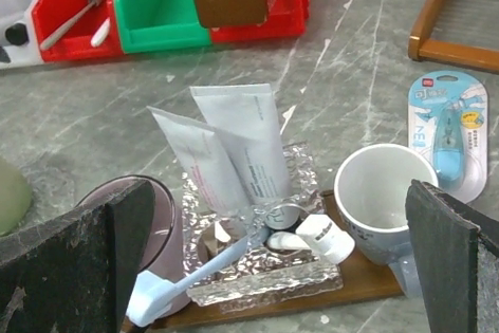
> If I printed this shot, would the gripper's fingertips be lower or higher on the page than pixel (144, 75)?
Lower.
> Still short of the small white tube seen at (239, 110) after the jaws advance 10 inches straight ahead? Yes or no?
No.
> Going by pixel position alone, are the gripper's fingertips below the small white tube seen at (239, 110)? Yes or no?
Yes.
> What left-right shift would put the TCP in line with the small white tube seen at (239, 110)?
Left 29 millimetres.
